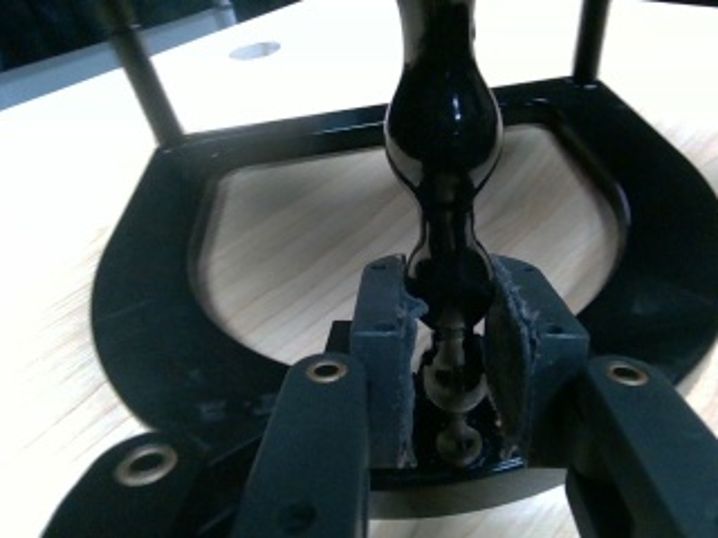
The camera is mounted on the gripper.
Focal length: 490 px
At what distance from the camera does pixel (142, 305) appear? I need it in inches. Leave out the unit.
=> 7.5
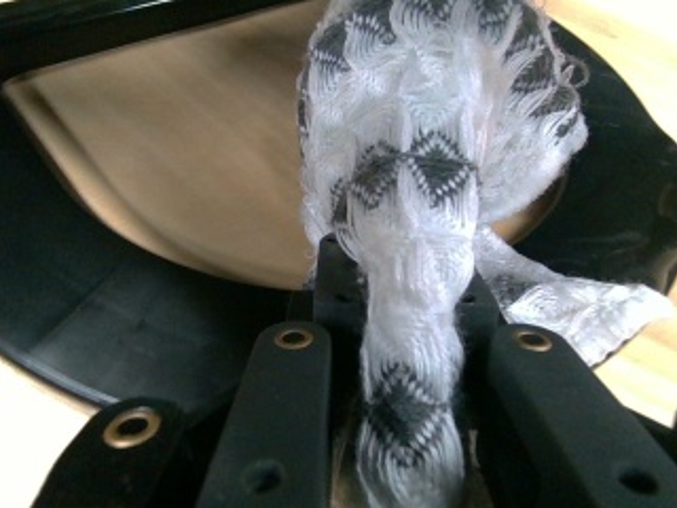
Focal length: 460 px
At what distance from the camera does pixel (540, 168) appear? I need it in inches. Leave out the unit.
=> 4.0
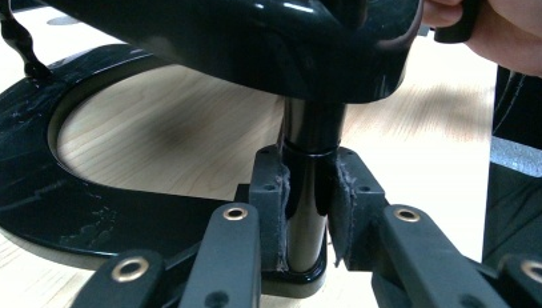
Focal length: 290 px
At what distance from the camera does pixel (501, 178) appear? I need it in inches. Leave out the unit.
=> 11.2
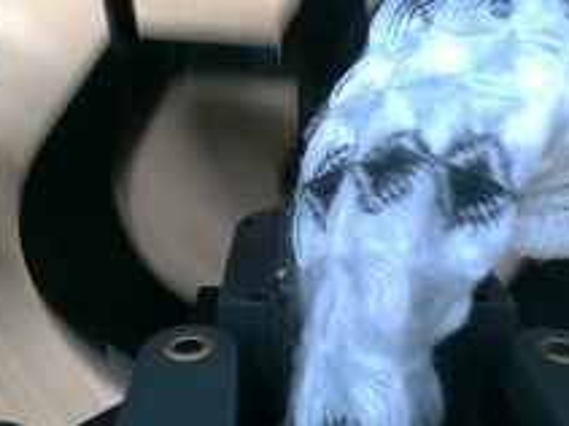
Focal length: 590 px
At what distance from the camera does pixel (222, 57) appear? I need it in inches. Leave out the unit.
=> 12.7
